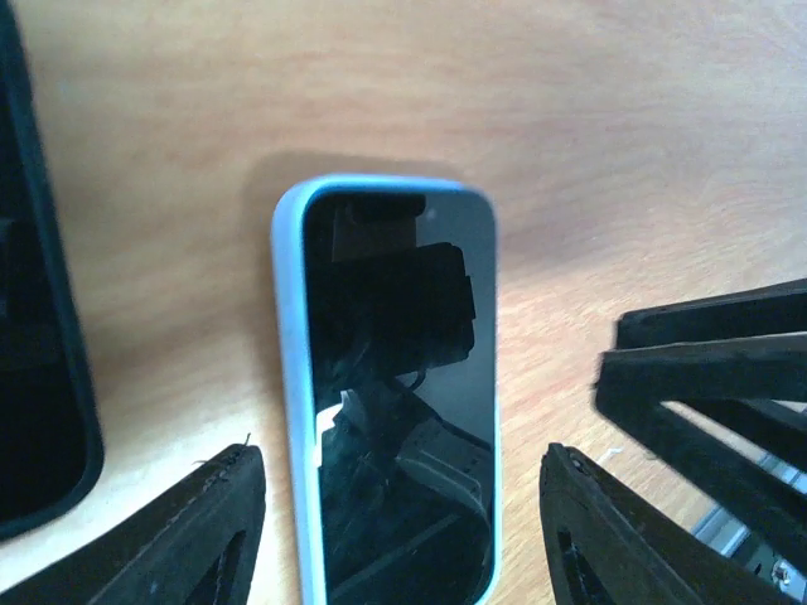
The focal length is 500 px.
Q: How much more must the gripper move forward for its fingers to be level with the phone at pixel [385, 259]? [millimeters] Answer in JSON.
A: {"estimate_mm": 66}
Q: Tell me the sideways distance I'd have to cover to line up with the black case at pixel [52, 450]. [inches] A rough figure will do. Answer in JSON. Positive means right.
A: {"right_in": -3}
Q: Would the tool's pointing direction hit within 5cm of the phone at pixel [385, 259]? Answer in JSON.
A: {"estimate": true}
